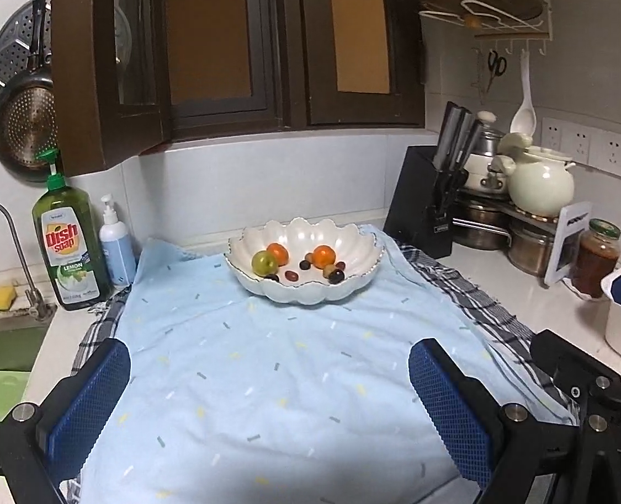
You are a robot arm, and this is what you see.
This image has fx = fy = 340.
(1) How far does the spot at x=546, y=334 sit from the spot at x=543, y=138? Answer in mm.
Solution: around 787 mm
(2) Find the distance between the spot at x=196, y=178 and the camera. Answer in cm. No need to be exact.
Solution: around 63 cm
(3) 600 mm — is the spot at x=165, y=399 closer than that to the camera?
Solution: yes
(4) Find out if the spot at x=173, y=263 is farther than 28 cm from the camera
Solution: yes
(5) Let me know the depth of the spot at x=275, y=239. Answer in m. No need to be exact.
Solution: around 0.71 m
